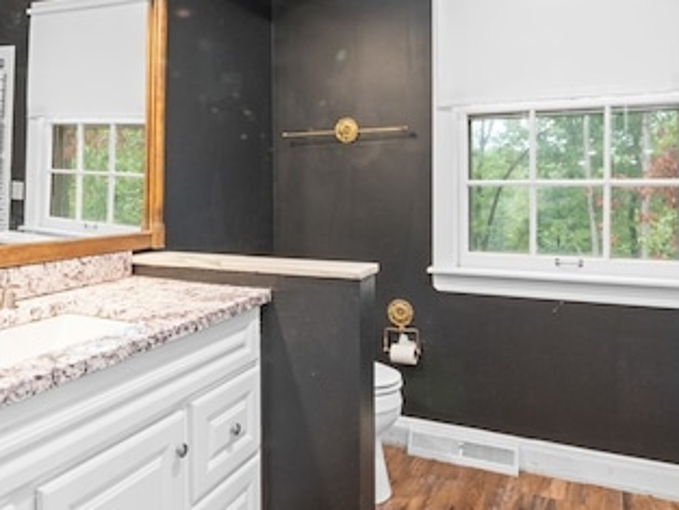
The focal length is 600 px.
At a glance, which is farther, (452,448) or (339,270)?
(452,448)

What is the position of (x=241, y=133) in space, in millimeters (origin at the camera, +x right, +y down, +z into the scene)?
(-461, -572, 2721)

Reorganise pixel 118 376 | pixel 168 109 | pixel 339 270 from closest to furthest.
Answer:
pixel 118 376 < pixel 339 270 < pixel 168 109

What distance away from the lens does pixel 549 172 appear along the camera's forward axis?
2.61 metres

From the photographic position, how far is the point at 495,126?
266cm

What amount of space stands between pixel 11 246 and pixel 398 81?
1.81 metres

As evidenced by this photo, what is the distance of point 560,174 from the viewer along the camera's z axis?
2.59 meters

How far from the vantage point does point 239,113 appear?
2.69 meters

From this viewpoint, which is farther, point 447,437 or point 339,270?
point 447,437

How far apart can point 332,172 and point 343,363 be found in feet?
4.39

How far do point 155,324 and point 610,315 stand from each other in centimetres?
188

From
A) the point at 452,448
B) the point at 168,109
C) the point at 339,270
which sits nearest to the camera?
the point at 339,270

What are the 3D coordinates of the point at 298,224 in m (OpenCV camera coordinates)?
(-0.22, -0.16, 3.01)

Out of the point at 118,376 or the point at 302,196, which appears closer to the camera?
the point at 118,376

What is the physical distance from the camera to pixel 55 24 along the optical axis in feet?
5.59

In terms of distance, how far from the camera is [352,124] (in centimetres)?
280

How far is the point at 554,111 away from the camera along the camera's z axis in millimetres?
2549

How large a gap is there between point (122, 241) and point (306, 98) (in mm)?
1291

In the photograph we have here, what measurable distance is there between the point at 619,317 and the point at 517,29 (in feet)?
4.01

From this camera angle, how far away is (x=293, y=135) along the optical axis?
2931 mm

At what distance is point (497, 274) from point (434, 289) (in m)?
0.28

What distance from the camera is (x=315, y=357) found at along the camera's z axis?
1793mm

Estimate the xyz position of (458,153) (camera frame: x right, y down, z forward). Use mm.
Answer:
(513, -460, 2675)
